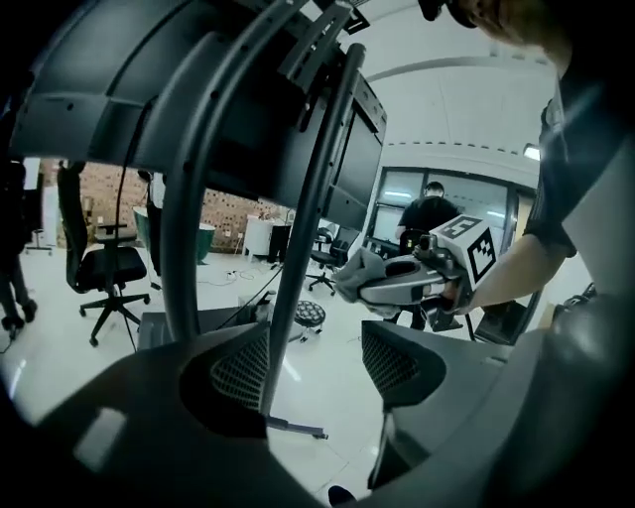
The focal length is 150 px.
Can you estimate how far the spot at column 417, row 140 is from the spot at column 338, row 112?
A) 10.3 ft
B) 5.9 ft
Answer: A
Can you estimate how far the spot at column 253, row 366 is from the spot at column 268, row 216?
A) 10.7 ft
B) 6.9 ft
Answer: A
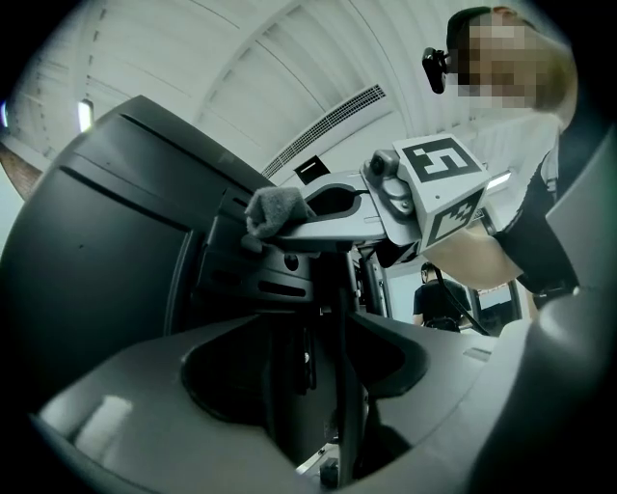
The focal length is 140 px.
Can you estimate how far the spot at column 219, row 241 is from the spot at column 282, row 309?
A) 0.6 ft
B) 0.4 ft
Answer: B
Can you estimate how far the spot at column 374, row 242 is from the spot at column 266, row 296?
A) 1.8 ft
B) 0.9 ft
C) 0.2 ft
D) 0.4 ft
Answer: D
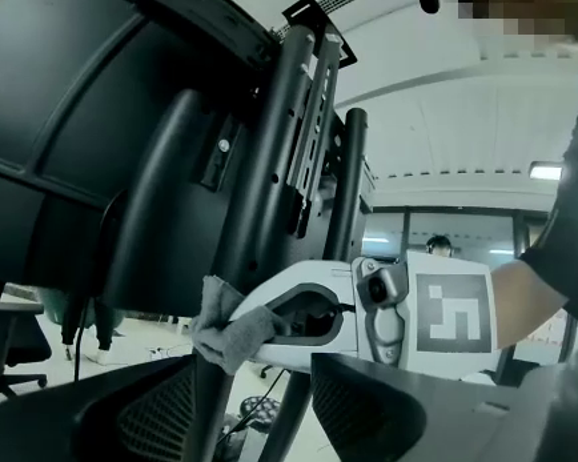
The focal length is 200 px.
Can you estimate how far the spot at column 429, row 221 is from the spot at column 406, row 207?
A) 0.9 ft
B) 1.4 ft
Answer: B
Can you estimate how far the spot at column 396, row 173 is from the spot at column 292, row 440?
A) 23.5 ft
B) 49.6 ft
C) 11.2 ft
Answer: C
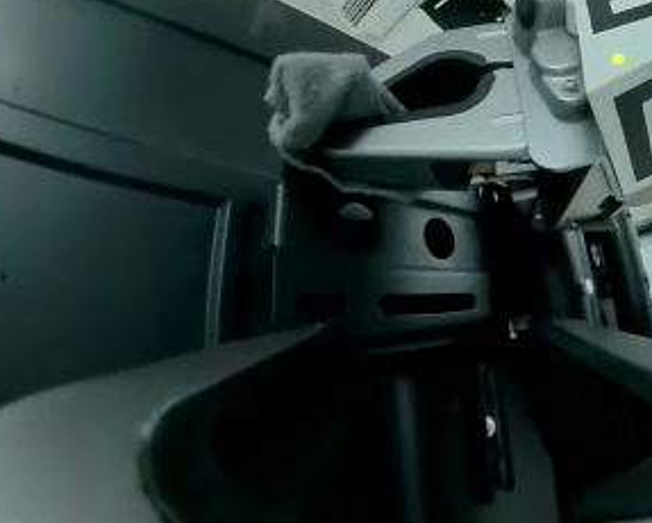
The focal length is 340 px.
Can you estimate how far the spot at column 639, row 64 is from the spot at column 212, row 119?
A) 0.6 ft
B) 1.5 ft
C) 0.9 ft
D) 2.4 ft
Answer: C
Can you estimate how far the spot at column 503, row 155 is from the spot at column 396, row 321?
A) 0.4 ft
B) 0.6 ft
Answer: A
